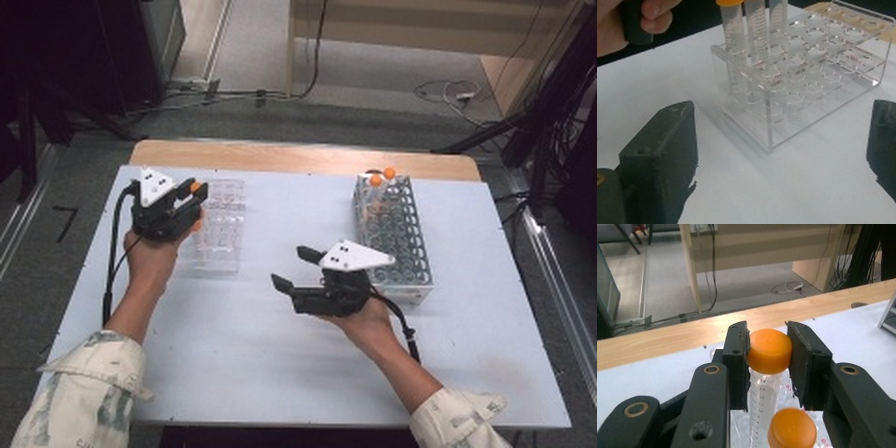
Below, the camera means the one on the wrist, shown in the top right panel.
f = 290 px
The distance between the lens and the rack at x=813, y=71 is 0.23 meters.
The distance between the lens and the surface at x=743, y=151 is 0.26 meters.
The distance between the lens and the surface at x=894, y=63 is 0.34 meters.
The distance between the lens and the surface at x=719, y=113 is 0.30 meters.
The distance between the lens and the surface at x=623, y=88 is 0.36 meters.
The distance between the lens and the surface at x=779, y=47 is 0.25 meters.
